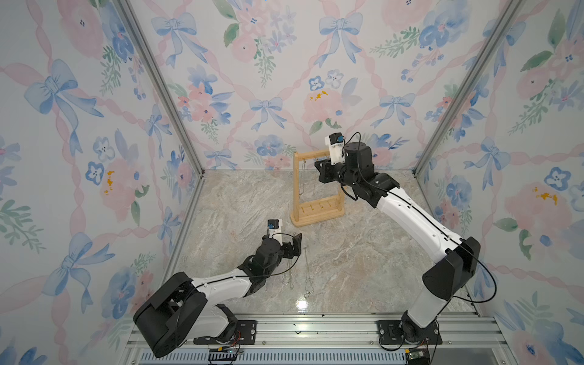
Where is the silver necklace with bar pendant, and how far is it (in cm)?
(304, 199), 111.4 cm
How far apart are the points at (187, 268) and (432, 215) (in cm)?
113.9
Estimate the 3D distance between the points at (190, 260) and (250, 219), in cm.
29.1
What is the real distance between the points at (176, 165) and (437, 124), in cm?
122.1
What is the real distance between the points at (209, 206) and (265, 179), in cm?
31.3
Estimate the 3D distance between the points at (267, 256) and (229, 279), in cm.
12.0
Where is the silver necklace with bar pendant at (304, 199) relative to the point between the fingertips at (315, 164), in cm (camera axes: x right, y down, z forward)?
-2.6, 12.7, 33.2
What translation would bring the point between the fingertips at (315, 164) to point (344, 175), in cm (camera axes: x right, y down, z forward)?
7.1, 5.2, -13.4
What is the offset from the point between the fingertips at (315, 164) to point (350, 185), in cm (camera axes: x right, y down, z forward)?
8.6, 7.9, -14.0
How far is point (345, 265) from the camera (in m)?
0.908
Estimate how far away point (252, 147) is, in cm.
115.7
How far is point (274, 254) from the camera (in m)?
0.655
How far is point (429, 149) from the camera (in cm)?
113.1
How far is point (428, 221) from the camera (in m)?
0.495
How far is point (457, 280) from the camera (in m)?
0.461
